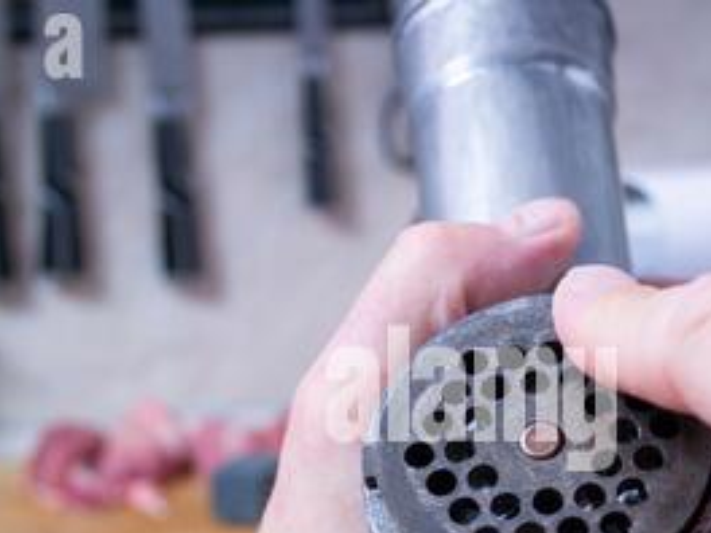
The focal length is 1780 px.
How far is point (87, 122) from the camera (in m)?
1.278
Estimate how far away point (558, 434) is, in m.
0.666
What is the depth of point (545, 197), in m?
0.755
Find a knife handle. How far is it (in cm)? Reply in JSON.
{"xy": [60, 197], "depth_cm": 126.8}
